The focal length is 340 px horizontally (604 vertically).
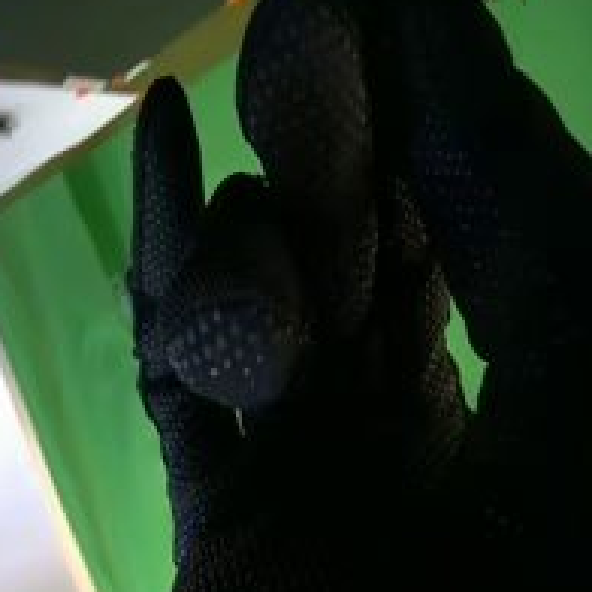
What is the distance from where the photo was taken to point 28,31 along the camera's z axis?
0.197 m

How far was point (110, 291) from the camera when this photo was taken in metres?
0.890

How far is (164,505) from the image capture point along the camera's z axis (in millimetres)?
1000

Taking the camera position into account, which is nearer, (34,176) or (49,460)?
(34,176)

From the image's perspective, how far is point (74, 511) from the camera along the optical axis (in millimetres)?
1040

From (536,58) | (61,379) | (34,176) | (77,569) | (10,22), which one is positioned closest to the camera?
(10,22)

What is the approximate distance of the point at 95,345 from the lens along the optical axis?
0.919 metres

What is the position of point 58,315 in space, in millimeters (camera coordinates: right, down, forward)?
(-627, 29, 920)

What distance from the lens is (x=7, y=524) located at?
2.979m

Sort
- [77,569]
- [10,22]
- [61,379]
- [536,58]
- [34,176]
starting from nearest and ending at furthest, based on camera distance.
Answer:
[10,22] < [34,176] < [536,58] < [61,379] < [77,569]

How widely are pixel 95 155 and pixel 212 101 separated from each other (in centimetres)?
32.8

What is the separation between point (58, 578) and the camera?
3072 millimetres

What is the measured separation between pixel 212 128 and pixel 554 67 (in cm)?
73.9

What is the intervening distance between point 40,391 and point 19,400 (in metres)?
2.475

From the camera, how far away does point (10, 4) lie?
17.6 centimetres

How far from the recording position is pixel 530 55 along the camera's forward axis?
0.685 meters

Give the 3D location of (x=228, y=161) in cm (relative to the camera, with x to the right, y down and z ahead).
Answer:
(-15.9, -17.8, 80.7)

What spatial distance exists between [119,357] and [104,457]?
0.196m

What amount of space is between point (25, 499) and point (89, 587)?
0.694 m

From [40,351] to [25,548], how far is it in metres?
2.884

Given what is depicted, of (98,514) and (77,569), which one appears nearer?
(98,514)

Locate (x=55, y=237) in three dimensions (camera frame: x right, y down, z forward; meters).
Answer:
(-0.610, -0.085, 0.884)
